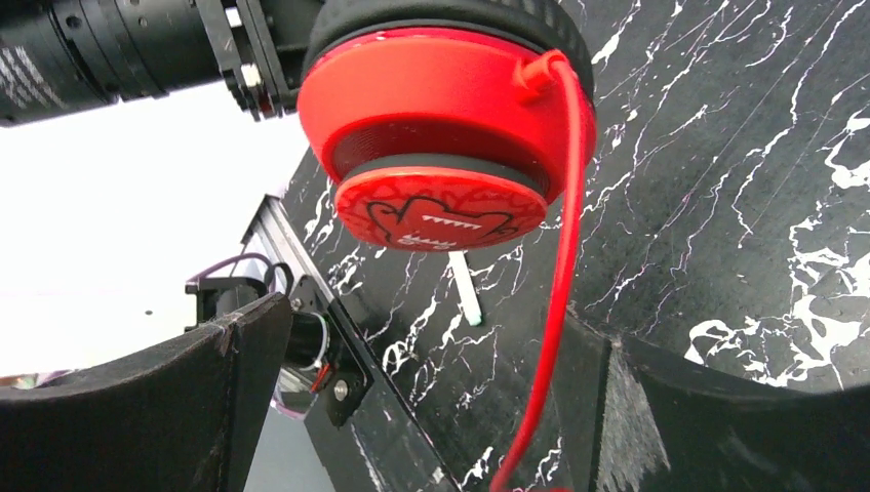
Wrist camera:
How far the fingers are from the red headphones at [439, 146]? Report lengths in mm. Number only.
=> 61
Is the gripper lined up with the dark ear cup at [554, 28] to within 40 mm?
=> Nope
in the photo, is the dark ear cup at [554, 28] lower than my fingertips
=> Nope
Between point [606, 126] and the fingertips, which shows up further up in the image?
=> Point [606, 126]
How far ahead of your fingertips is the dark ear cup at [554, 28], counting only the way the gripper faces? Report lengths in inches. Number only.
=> 0.9
